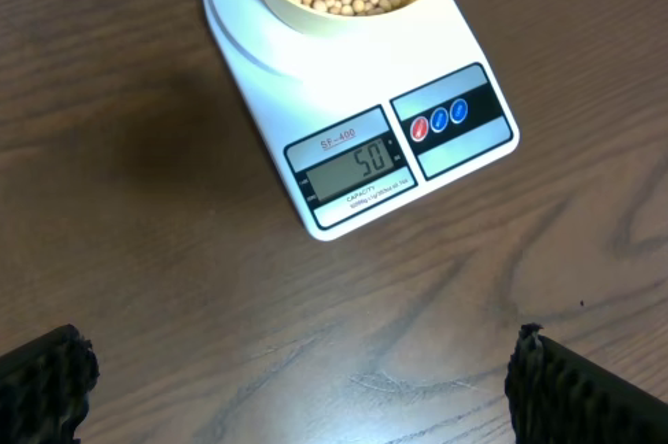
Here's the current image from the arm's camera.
is it lined up with the scale at column 380, row 111 within 2.5 centimeters or not
Yes or no?
Answer:
no
is it lined up with the bowl at column 313, row 22 within 2.4 centimeters or not
Yes or no?
Answer:
no
Find the distance between the scale at column 380, row 111 and the camera. A rough figure will do.
Answer:
27 centimeters
From where this photo was taken, how far away is the bowl at column 313, row 22? A rough figure will do.
Answer:
23 centimeters
